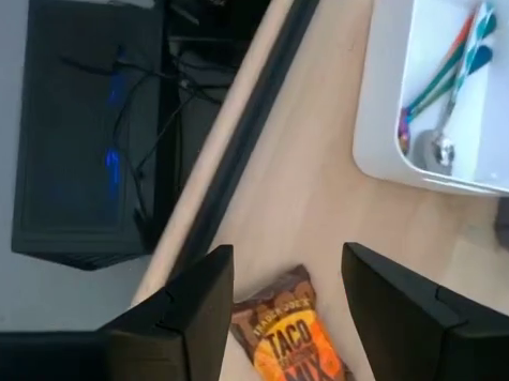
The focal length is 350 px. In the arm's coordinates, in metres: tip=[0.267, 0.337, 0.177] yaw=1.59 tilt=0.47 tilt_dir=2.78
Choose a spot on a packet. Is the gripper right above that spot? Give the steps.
Packet: pixel (278, 328)
Spot straight below the gripper: (226, 236)
Gap right in the picture ≈ 0.038 m
Gap up in the picture ≈ -0.070 m
Picture right, in the arm's axes = (cos(yaw), sin(yaw)) = (cos(1.59), sin(1.59)) = (-0.019, 1.000)
Picture up, in the arm's axes = (-sin(yaw), cos(yaw)) = (-1.000, -0.019)
Move = gap right × picture right + gap up × picture up = 0.038 × (-0.019, 1.000) + (-0.070) × (-1.000, -0.019) = (0.069, 0.039) m
Target = tip + move = (0.267, 0.337) + (0.069, 0.039) = (0.336, 0.376) m
Distance to move = √(0.069² + 0.039²) = 0.079 m
Lined up (within 0.02 m)? 0.079 ≥ 0.02, so no
